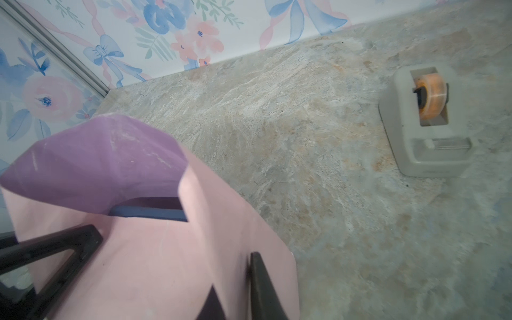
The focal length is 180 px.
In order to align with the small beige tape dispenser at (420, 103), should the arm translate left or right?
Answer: right
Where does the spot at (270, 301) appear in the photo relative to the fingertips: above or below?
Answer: below
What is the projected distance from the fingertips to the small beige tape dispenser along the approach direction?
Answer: 0.136 m
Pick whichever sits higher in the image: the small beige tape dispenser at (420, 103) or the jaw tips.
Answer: the small beige tape dispenser at (420, 103)
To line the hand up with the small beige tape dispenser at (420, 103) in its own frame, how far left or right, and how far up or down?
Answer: right 0.196 m and up 0.051 m
